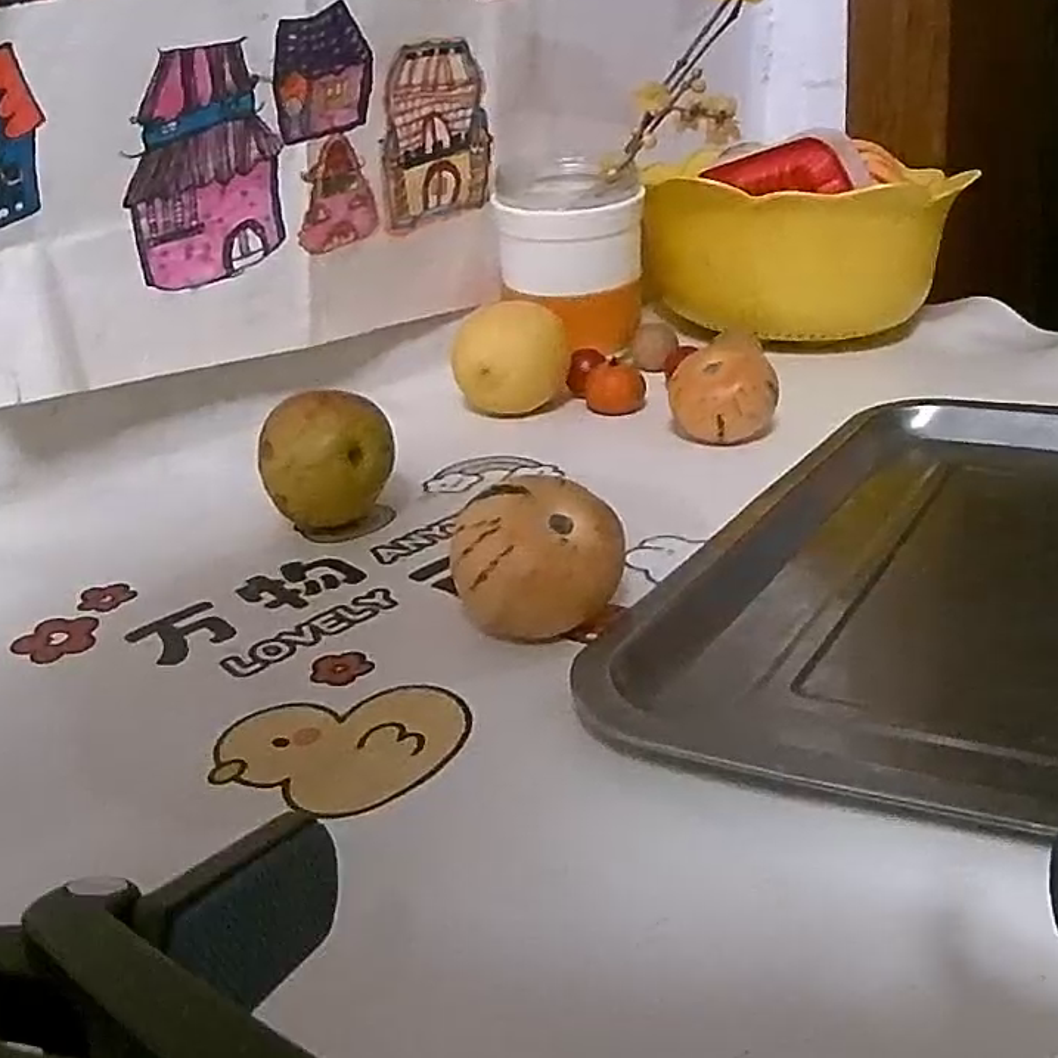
Give an estimate of the distance between the smaller striped fruit near <722, 387> and the yellow fruit near <508, 357>. I need it in cm. Use a full sentence.

As the crow flies, the smaller striped fruit near <722, 387> to the yellow fruit near <508, 357> is 10.5 cm.

Give an estimate of the distance between the metal tray near <977, 635> and the striped tan fruit near <537, 561>. I need it in cm. Use a full sentence.

As the crow flies, the metal tray to the striped tan fruit near <537, 561> is 13.6 cm.

Give an estimate of the distance between the yellow bowl near <800, 251> and the jar near <571, 251>. I need it in cm. Use a full sentence.

As the crow flies, the yellow bowl to the jar is 12.2 cm.

How wide must the gripper open to fit around the yellow fruit near <508, 357> in cm? Use a full sentence.

The real width of the yellow fruit near <508, 357> is roughly 5.8 cm.

How far away does the yellow fruit near <508, 357> sit from the point where this was shot in cm? Use a full sentence.

The distance between the camera and the yellow fruit near <508, 357> comes out to 50.4 cm.

Judging by the image, how wide do you think the smaller striped fruit near <722, 387> is in cm? Use a full sentence.

In reality, the smaller striped fruit near <722, 387> is 4.9 cm wide.

